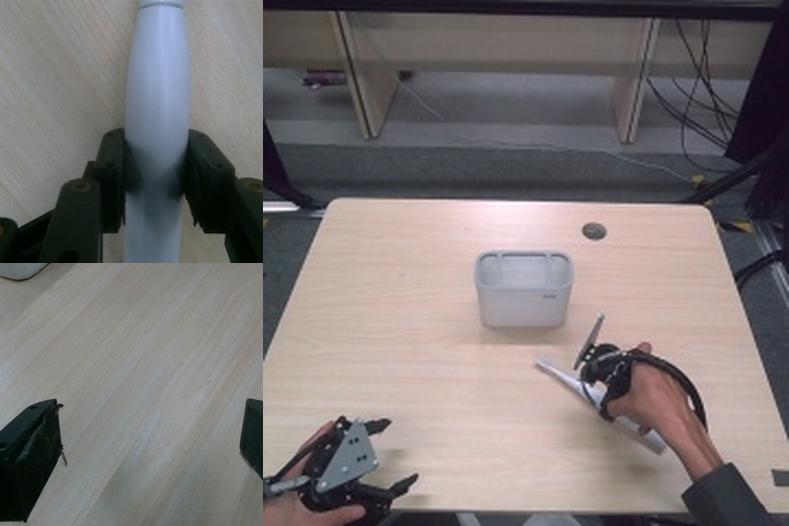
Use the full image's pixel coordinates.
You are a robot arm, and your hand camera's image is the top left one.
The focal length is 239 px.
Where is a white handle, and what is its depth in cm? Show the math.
Position in the image: (157, 110)
Endpoints: (125, 130), (187, 132)
Apparent span = √((187 - 125)² + (132 - 130)²) = 62 px
True span ≈ 2.2 cm
Depth = focal length · true span / apparent span = 239 · 2.2 / 62 = 8.5 cm
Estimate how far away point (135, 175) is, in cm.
8.6
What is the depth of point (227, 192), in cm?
7.2
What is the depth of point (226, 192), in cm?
7.2
